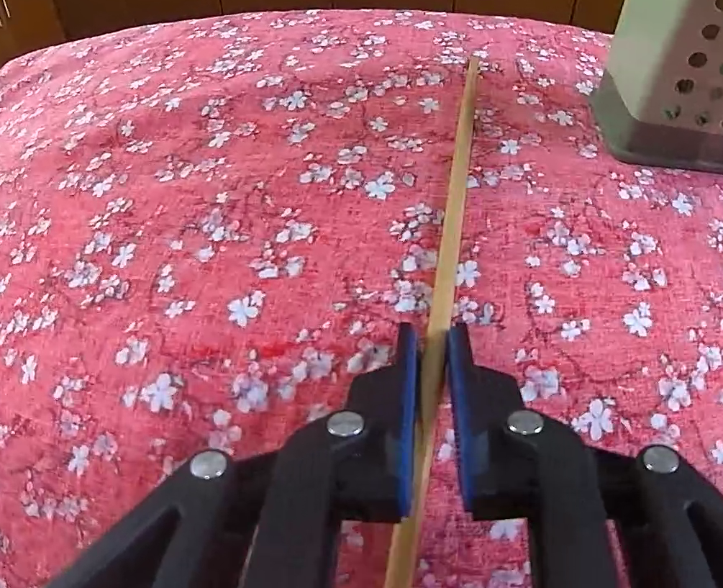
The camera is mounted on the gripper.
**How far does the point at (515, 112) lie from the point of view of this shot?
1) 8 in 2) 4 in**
1

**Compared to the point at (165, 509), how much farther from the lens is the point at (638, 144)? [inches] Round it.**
4 in

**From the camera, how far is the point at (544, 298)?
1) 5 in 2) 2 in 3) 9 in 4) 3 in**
1

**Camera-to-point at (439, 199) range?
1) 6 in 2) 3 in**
1

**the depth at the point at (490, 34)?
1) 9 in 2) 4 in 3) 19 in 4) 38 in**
1

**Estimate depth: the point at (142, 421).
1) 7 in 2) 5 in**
2

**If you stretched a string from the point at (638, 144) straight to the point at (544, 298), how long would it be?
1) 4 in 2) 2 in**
1

